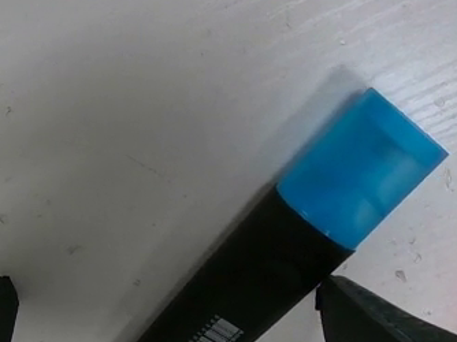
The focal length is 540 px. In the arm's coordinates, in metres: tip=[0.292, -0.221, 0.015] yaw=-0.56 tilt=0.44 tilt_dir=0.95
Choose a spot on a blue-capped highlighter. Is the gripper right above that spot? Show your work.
Blue-capped highlighter: at (372, 155)
Spot straight below the gripper: (166, 282)
Gap right in the image: about 0.048 m
Gap up in the image: about 0.041 m
Image right, in the arm's axes = (cos(yaw), sin(yaw)) = (cos(-0.56), sin(-0.56)) = (0.847, -0.531)
Image up, in the arm's axes = (-sin(yaw), cos(yaw)) = (0.531, 0.847)
Move = gap right * image right + gap up * image up = 0.048 * (0.847, -0.531) + 0.041 * (0.531, 0.847) = (0.062, 0.009) m
Goal = tip + move = (0.292, -0.221) + (0.062, 0.009) = (0.354, -0.212) m
Distance to move = sqrt(0.062^2 + 0.009^2) = 0.063 m
Lined up (within 0.02 m)? 0.063 >= 0.02, so no
